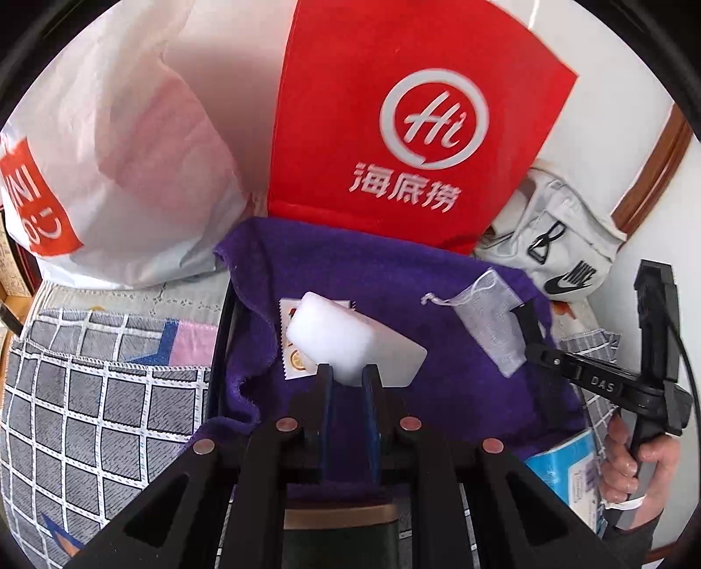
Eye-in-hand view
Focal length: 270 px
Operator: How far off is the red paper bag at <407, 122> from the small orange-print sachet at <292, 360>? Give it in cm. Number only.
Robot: 19.1
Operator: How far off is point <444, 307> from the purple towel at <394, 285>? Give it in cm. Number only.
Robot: 5.7
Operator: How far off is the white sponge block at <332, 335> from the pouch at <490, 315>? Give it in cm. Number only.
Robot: 21.7
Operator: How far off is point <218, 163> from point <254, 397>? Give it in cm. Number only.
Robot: 16.8
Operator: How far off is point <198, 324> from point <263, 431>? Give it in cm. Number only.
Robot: 15.2
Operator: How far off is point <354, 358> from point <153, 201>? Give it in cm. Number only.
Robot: 14.8
